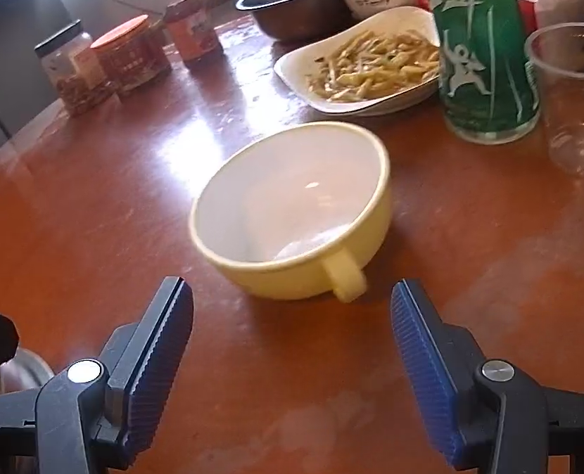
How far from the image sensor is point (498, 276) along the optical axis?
19.8 cm

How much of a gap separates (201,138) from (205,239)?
20.5 cm

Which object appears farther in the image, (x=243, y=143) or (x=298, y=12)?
(x=298, y=12)

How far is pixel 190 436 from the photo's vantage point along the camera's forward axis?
19.7cm

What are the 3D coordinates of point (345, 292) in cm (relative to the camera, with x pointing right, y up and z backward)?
(2.3, -2.5, -19.0)

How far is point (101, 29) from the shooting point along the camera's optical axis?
133.0cm

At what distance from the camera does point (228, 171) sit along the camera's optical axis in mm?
265

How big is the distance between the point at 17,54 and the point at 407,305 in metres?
1.361

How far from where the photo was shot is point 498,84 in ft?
0.734

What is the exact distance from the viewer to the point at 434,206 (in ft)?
0.800

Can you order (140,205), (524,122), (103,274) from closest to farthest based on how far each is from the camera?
1. (524,122)
2. (103,274)
3. (140,205)

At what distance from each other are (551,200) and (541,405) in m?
0.182

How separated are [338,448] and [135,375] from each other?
0.395 ft

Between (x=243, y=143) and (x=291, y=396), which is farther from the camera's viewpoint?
(x=243, y=143)

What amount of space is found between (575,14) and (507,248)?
0.188 meters

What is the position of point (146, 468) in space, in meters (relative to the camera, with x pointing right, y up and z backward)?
(-0.073, -0.120, -0.190)

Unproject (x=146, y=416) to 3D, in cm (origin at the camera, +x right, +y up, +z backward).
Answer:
(-2.9, -3.8, -8.1)

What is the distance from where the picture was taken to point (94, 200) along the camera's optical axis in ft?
1.321

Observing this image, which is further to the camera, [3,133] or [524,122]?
[3,133]

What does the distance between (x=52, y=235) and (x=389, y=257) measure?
0.326m

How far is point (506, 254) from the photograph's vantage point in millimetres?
204

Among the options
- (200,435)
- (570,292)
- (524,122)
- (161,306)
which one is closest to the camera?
(161,306)

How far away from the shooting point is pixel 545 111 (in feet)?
0.686
